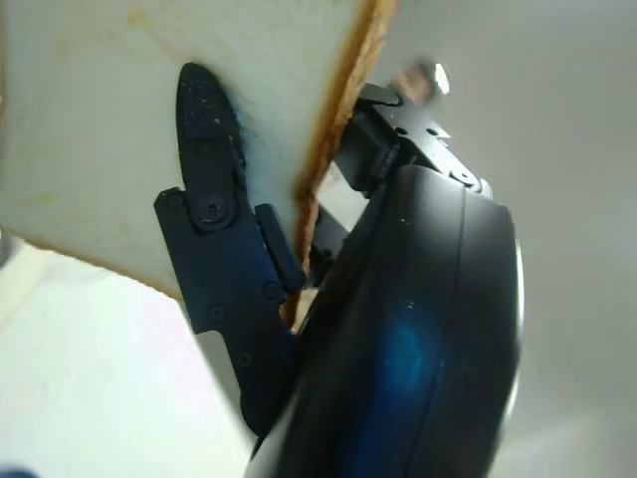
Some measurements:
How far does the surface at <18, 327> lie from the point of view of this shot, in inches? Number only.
10.1
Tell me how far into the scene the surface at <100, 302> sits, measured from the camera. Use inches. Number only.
13.9
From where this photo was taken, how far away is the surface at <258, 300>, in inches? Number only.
2.8
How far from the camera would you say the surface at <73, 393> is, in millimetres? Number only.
288
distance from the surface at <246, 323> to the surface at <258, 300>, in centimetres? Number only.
0.6
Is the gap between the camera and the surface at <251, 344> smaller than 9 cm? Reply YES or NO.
YES
